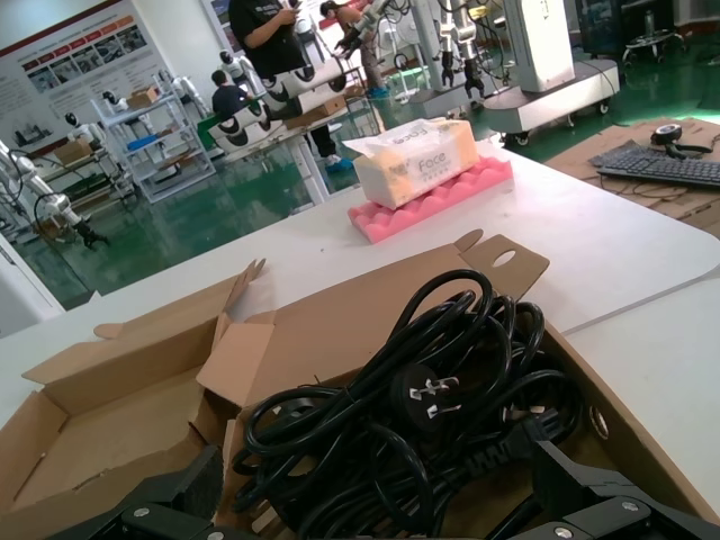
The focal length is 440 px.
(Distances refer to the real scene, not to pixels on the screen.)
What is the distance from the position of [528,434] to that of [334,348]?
0.191 m

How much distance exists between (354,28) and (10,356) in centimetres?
262.0

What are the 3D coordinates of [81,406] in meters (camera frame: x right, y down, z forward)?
(-0.336, 0.162, 0.523)

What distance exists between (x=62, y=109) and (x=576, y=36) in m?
6.068

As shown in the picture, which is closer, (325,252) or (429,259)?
(429,259)

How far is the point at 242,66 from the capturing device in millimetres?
5530

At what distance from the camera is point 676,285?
341 millimetres

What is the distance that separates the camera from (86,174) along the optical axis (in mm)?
5854

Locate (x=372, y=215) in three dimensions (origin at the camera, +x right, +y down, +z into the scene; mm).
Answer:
(16, -84, 657)

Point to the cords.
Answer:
(428, 405)

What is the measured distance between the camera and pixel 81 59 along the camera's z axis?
5.519 metres

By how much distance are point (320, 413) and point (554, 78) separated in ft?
7.924

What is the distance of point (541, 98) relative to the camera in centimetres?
213.2

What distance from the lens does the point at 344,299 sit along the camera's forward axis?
485 mm

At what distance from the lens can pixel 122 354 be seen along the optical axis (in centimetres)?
51.0

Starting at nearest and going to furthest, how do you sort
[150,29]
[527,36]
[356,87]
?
[356,87], [527,36], [150,29]

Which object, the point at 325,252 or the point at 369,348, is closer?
the point at 369,348

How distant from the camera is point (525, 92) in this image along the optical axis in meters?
2.313
